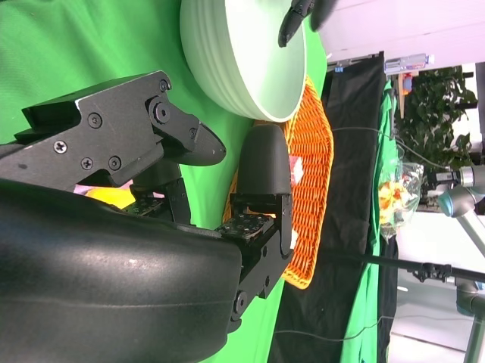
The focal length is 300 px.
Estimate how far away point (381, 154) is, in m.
1.04
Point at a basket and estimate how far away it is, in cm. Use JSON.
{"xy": [311, 175], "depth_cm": 54.1}
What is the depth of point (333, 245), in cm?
93.2
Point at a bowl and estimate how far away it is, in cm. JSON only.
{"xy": [227, 61], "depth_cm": 25.6}
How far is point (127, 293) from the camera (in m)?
0.07
